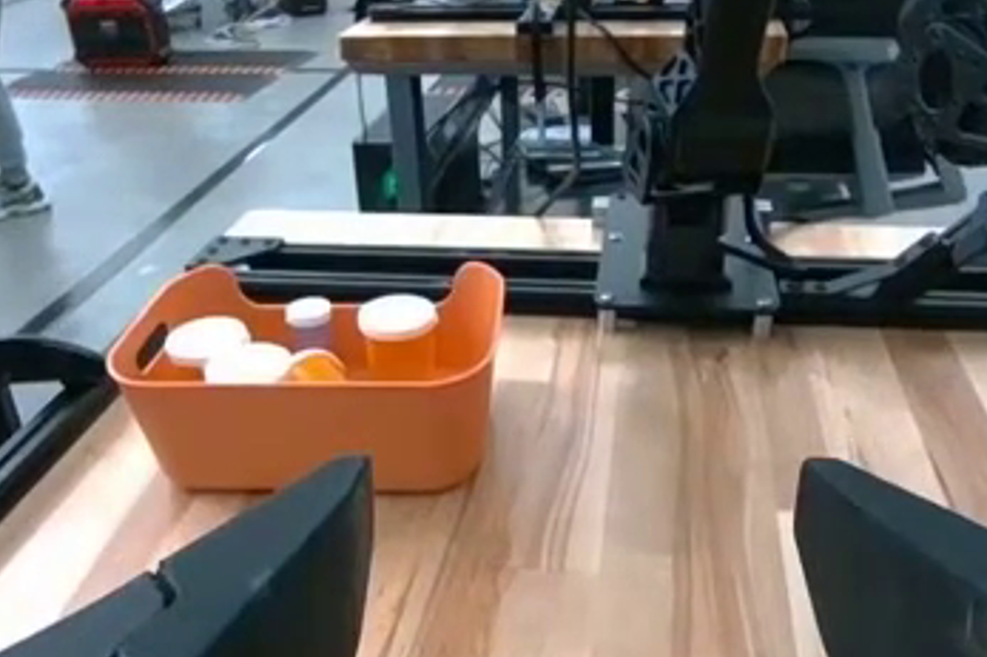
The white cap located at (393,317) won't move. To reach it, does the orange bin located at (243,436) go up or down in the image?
up
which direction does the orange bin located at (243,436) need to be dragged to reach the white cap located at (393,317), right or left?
right
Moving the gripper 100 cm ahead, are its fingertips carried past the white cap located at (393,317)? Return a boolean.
true
